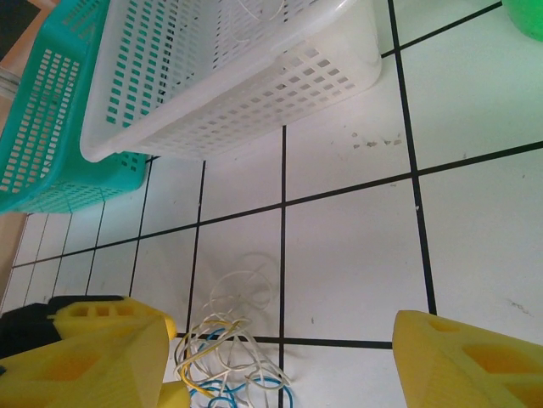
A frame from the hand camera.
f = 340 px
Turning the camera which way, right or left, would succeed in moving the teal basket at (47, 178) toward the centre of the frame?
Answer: Left.
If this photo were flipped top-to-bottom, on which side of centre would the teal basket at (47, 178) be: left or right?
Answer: Left.
